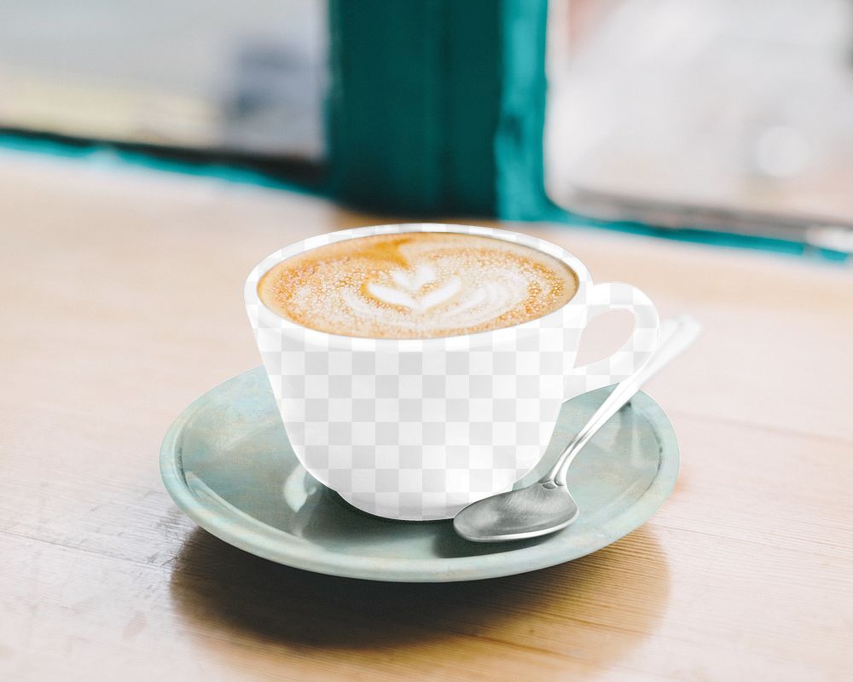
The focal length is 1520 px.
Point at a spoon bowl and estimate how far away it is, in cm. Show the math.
Position in the image: (518, 514)
Edge pixels: (454, 527), (576, 504)
Size in pixels = √((576 − 454)² + (527 − 504)²) = 124 px
Physical size ≈ 3.6 cm
Distance = focal length × physical size / size in pixels = 1520 × 3.6 / 124 = 44.1 cm
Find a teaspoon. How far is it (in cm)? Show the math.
Position in the image: (552, 488)
Edge pixels: (489, 540), (695, 320)
Size in pixels = √((695 − 489)² + (540 − 320)²) = 301 px
Physical size ≈ 8.8 cm
Distance = focal length × physical size / size in pixels = 1520 × 8.8 / 301 = 44.4 cm
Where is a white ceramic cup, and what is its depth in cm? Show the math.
Position in the image: (436, 391)
Edge pixels: (282, 419), (651, 350)
Size in pixels = √((651 − 282)² + (419 − 350)²) = 375 px
Physical size ≈ 10.8 cm
Distance = focal length × physical size / size in pixels = 1520 × 10.8 / 375 = 43.8 cm
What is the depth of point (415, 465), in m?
0.439
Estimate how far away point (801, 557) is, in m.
0.463
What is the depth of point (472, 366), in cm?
42.8
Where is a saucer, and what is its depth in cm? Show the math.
Position in the image: (352, 542)
Edge pixels: (165, 482), (664, 499)
Size in pixels = √((664 − 165)² + (499 − 482)²) = 499 px
Physical size ≈ 15.0 cm
Distance = focal length × physical size / size in pixels = 1520 × 15.0 / 499 = 45.7 cm
